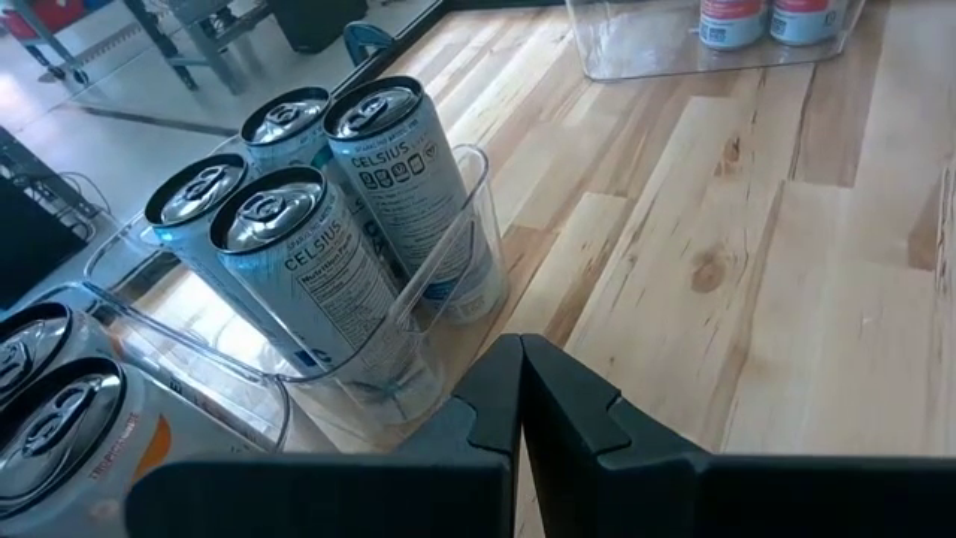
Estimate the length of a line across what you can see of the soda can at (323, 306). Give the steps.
Real size ≈ 5.1 cm
Opposite edges: (292, 334), (378, 261)
Size in the image = √((378 - 292)² + (334 - 261)²) = 113 px
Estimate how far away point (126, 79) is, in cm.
393.9
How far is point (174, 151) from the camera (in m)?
2.93
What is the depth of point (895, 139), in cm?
33.9
